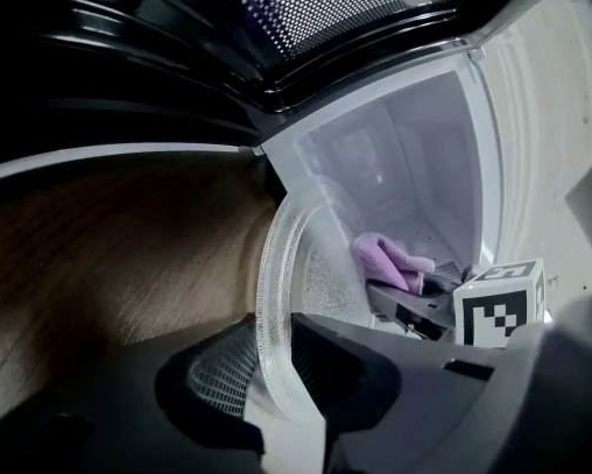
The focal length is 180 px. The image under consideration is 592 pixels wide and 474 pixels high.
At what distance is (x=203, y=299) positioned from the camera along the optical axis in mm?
84

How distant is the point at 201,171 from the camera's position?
0.103 metres

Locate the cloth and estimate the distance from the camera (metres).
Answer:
(383, 260), 0.198 metres

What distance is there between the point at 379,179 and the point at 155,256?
0.455m

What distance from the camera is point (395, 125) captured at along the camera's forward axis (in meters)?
0.315

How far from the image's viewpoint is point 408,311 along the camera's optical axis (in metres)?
0.164

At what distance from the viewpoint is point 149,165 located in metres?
0.069

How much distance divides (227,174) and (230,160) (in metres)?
0.017

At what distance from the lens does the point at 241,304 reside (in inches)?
4.33

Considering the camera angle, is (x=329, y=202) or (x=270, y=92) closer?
(x=270, y=92)

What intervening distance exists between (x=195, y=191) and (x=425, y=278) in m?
0.263

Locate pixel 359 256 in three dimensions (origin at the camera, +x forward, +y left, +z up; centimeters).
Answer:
(21.0, -7.7, -2.4)

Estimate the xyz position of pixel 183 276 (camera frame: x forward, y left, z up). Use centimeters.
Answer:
(7.7, 5.6, -2.1)

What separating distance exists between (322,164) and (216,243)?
369 millimetres

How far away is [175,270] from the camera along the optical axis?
7.3 centimetres

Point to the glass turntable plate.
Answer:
[302,267]

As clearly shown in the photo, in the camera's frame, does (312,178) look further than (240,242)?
Yes

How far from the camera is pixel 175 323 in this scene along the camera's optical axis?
66mm

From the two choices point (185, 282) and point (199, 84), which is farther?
point (185, 282)
